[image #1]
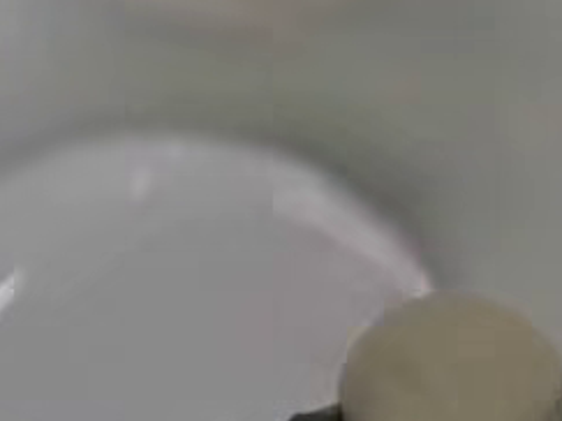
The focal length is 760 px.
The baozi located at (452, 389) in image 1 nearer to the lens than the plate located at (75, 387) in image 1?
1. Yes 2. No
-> 1
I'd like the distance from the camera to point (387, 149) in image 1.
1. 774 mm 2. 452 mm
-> 2
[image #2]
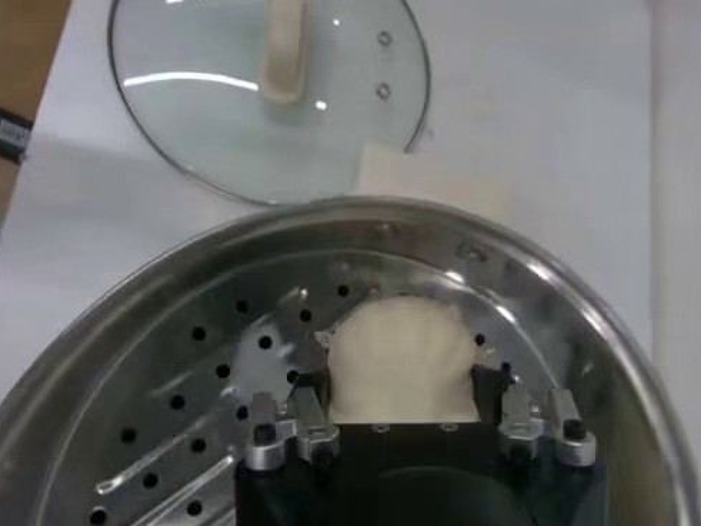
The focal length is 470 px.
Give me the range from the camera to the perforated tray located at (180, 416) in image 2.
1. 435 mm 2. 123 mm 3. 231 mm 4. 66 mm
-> 3
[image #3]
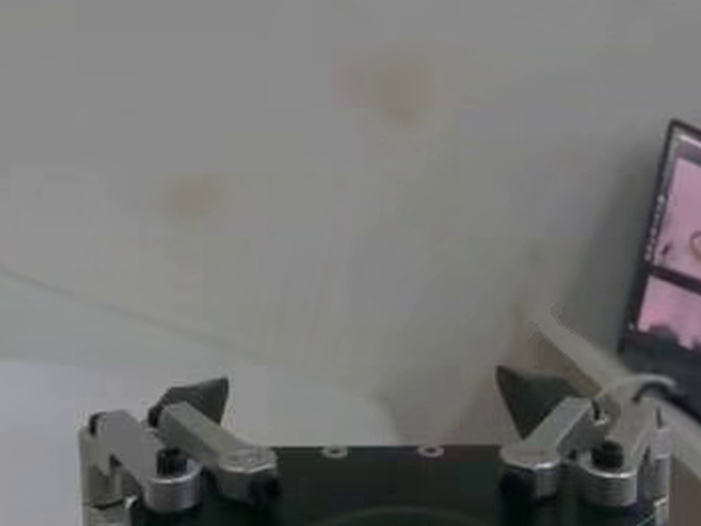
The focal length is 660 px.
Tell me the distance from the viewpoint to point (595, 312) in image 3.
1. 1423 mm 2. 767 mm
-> 2
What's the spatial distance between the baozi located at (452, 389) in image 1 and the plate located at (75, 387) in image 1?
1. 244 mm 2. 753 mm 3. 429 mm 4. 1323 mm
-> 1
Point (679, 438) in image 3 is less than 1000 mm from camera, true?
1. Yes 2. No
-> 1
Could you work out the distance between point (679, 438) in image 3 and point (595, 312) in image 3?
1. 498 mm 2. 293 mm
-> 2
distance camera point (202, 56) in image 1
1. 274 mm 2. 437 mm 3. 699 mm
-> 2
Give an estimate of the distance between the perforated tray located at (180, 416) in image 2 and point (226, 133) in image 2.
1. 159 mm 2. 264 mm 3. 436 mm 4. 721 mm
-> 2
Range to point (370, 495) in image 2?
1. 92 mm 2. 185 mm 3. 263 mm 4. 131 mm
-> 4
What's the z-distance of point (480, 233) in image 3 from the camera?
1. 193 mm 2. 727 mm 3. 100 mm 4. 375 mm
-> 2
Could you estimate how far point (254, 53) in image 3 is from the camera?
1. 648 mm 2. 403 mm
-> 1
